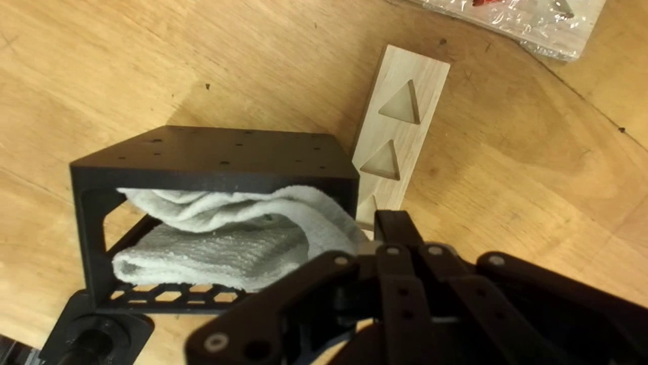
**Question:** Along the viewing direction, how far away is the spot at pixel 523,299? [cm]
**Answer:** Along the camera's viewing axis, the spot at pixel 523,299 is 11.0 centimeters out.

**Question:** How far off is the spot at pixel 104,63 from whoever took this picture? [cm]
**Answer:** The spot at pixel 104,63 is at a depth of 27.9 centimeters.

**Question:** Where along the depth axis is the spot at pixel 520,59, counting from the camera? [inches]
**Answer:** The distance between the lens and the spot at pixel 520,59 is 11.9 inches.

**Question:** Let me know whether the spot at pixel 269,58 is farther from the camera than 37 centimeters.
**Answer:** no

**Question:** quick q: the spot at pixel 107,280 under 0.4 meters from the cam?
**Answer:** yes

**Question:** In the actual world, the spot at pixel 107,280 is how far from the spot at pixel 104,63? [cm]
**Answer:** The spot at pixel 107,280 and the spot at pixel 104,63 sit about 17.1 centimeters from each other.

